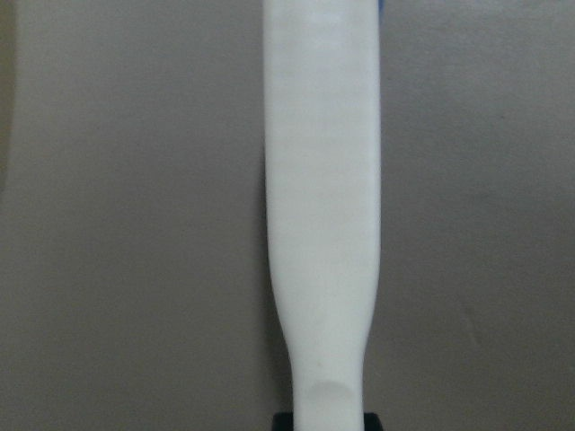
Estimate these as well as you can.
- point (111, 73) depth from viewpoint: 26 cm
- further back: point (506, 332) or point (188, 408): point (188, 408)
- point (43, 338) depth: 26 cm
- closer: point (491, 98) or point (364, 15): point (364, 15)
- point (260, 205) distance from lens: 24 cm
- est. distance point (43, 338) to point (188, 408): 10 cm
